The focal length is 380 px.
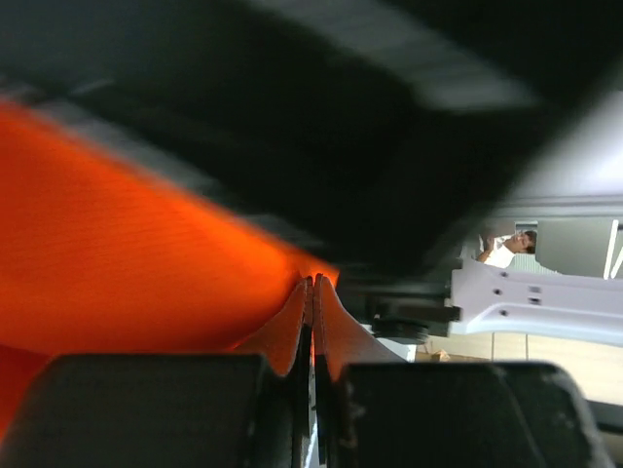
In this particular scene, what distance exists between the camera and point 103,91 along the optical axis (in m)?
0.040

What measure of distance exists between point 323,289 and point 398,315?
243mm

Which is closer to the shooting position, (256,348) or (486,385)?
(486,385)

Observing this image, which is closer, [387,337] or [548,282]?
[548,282]

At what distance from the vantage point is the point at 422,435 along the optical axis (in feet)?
0.095

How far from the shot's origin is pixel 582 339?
310mm

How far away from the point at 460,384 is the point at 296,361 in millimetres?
43

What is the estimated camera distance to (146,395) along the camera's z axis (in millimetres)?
31

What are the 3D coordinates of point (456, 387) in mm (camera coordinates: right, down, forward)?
(11, 12, 31)

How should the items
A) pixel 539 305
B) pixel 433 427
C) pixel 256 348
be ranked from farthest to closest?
pixel 539 305, pixel 256 348, pixel 433 427

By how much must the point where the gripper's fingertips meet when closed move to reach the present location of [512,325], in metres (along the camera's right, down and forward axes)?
(0.168, 0.057, 0.173)

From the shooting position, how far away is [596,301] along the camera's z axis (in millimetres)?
309

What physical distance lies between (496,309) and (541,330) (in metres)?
0.038

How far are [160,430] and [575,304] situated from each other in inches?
14.39

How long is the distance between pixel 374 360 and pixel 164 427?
0.048 m

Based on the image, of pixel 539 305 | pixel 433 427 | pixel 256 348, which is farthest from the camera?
pixel 539 305

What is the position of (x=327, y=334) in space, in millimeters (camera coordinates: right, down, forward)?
(2, 22, 86)

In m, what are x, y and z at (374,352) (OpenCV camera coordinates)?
(0.011, 0.023, 0.075)

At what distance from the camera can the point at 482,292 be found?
1.101 feet

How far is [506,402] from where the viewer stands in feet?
0.100

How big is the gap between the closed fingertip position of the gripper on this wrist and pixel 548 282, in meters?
0.267

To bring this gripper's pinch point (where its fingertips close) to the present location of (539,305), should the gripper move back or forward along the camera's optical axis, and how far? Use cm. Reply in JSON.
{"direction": "forward", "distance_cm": 17.1}

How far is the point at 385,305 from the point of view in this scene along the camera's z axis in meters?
0.359

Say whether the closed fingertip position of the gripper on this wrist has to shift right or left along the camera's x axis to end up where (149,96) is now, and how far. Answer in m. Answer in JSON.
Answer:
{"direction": "left", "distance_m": 0.016}

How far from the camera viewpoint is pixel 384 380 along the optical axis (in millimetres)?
31
